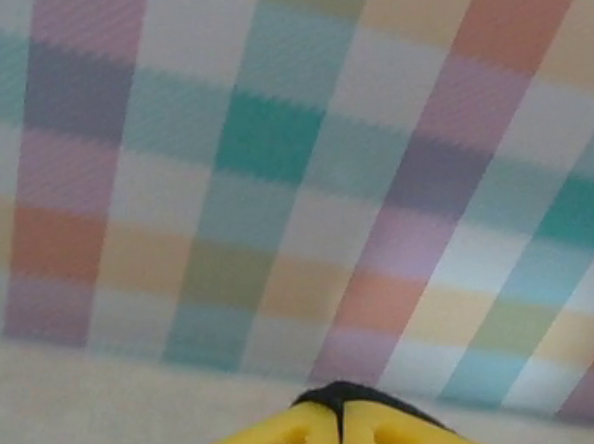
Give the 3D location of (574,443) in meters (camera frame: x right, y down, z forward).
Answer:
(0.355, 0.282, 0.856)

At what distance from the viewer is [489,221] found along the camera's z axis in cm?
70.7

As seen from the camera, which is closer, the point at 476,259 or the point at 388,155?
the point at 388,155

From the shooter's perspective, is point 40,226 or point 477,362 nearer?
point 40,226

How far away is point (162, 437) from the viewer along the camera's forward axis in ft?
2.316

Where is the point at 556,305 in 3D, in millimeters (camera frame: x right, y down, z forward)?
(308, 99, 787)

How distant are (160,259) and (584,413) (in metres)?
0.609

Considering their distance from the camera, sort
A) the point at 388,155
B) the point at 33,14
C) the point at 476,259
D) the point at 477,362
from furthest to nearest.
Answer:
the point at 477,362
the point at 476,259
the point at 388,155
the point at 33,14

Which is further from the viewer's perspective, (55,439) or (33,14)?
(55,439)

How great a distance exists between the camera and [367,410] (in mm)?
86

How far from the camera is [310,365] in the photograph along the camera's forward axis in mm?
826

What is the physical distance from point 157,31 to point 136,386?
1.258ft

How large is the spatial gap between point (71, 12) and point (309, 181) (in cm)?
26.2

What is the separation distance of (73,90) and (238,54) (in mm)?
150

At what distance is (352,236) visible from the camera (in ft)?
2.335

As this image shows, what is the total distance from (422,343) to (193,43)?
449mm

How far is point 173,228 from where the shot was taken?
696 millimetres

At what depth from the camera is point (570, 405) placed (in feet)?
2.948

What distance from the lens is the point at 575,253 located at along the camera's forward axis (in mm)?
741

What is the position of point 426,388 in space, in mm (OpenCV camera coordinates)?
(165, 210, 861)

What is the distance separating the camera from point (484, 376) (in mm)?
854

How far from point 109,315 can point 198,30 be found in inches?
13.75

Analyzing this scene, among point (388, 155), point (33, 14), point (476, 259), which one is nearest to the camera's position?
point (33, 14)
